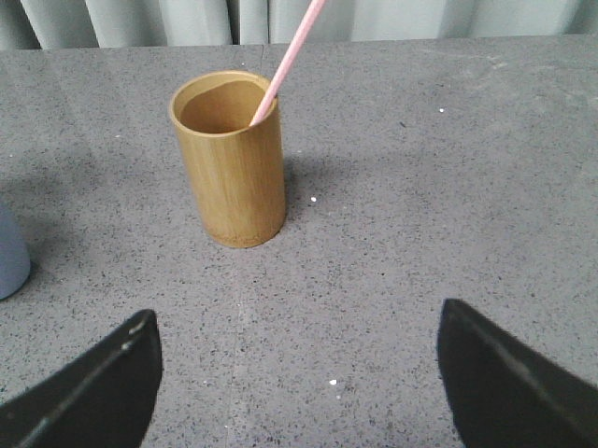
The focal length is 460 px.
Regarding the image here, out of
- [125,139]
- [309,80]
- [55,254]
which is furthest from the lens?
[309,80]

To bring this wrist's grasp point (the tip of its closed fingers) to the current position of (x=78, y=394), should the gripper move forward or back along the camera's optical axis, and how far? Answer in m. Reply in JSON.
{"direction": "back", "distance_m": 0.040}

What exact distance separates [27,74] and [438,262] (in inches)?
22.46

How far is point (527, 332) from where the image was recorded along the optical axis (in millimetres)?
352

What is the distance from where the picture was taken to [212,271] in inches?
15.56

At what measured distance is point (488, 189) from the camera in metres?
0.453

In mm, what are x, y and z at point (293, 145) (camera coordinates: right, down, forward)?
(-2, -75, 506)

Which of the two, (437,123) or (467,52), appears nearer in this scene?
(437,123)

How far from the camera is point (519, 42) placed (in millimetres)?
639

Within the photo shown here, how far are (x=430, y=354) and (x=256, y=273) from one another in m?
0.152

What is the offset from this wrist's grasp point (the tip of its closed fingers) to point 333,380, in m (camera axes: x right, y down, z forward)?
(0.024, 0.088, 0.214)

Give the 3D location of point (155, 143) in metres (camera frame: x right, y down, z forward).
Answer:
(-0.156, -0.078, 0.514)

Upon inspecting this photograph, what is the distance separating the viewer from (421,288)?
380 mm

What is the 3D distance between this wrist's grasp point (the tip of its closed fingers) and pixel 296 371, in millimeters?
234

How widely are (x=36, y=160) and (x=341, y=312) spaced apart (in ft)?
1.204

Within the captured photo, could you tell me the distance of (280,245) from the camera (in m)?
0.413

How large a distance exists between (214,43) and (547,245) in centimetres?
49.5

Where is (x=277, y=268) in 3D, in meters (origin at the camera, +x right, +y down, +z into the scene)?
(-0.016, 0.048, 0.396)

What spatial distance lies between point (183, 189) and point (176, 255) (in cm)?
8.3

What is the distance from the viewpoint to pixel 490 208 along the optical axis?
437 mm

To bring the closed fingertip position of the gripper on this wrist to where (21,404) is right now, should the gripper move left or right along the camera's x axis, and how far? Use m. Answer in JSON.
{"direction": "left", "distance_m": 0.047}

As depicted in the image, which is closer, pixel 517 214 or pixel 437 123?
pixel 517 214

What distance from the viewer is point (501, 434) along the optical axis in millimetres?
86

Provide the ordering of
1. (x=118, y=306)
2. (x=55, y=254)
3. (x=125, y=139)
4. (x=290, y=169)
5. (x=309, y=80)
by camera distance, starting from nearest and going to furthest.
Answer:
1. (x=118, y=306)
2. (x=55, y=254)
3. (x=290, y=169)
4. (x=125, y=139)
5. (x=309, y=80)

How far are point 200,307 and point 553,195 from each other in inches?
13.62

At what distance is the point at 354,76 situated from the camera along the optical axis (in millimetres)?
595

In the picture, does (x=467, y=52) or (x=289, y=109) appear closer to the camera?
(x=289, y=109)
